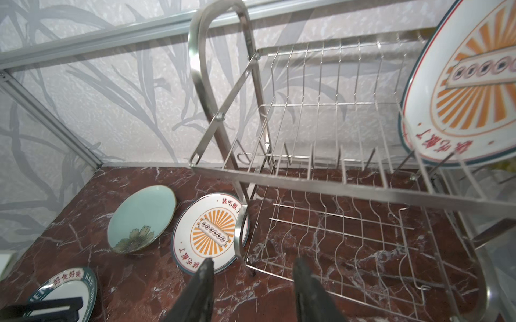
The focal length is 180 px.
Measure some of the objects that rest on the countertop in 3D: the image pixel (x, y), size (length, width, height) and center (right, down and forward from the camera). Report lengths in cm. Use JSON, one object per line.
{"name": "light green plate", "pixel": [142, 217], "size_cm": [19.3, 16.6, 2.1], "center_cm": [-33.3, 15.3, 52.0]}

